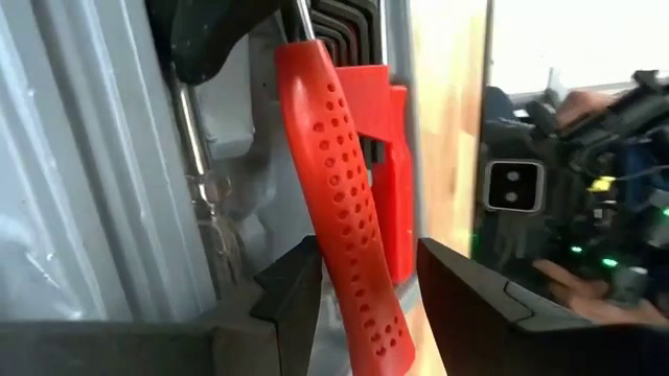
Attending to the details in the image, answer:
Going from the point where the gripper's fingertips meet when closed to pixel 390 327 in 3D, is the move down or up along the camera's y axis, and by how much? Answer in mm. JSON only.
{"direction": "down", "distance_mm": 22}

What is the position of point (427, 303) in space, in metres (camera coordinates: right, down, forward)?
(0.025, 0.031, 0.095)

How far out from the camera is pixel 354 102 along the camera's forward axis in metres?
0.107

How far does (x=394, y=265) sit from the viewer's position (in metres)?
0.124

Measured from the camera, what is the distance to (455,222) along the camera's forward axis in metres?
0.275

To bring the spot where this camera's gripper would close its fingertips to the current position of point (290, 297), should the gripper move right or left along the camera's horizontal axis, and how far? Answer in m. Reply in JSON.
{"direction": "left", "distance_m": 0.019}

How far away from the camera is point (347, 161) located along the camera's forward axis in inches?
3.54

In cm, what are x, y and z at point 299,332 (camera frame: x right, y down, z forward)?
(-0.8, 3.1, 7.5)

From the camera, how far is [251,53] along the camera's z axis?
0.095 m

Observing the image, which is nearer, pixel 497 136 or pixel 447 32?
pixel 447 32

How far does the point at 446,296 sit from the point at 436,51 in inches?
7.11

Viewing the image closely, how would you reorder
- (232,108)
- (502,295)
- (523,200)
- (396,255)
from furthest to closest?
(523,200), (396,255), (232,108), (502,295)

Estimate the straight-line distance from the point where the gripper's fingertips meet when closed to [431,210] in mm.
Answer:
131

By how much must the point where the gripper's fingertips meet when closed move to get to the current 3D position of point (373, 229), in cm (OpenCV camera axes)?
(0.0, -0.8, -1.3)

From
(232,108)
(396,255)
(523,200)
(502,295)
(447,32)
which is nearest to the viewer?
(502,295)

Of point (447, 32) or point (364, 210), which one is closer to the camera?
point (364, 210)

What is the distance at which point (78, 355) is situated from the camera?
1.43 inches

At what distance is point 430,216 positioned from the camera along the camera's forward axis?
0.228m

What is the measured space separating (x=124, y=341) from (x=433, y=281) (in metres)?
0.073

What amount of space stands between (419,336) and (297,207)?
16.1 cm

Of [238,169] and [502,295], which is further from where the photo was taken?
[238,169]

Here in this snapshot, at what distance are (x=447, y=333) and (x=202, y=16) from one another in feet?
0.293

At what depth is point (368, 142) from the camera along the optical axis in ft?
0.381

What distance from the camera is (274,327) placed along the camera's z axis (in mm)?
57

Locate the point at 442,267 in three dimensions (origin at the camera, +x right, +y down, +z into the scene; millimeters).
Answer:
(26, 19, 84)

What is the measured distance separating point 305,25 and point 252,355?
0.261 ft

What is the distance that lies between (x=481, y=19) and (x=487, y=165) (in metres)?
0.129
